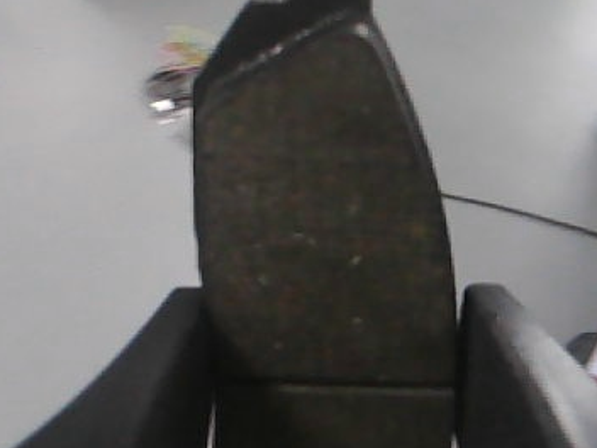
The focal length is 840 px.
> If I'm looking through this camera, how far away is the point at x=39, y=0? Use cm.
242.1
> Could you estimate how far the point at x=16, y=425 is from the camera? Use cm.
133.3
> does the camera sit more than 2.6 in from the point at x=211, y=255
Yes
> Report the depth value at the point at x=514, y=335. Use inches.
4.2
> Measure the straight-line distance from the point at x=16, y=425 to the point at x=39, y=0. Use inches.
58.2
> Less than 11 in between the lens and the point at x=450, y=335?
Yes
